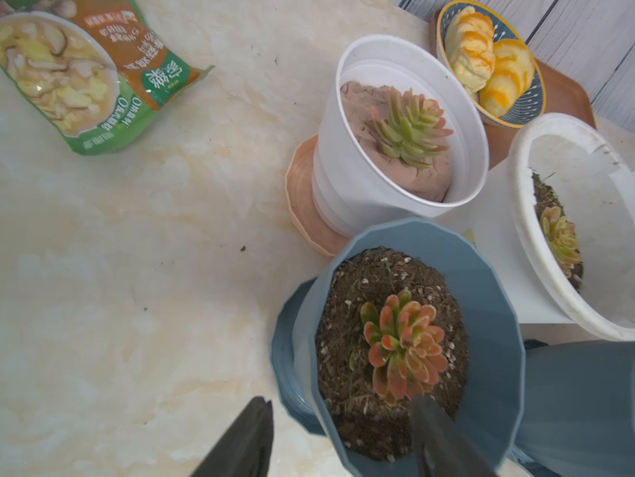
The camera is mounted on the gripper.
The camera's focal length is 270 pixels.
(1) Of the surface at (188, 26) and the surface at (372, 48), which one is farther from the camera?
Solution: surface at (188, 26)
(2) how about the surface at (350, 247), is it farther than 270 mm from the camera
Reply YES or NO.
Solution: NO
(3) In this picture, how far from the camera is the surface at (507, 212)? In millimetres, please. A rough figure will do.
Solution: 172
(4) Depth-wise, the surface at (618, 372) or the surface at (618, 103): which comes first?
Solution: surface at (618, 372)
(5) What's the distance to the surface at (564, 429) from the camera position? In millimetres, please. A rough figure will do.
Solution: 202
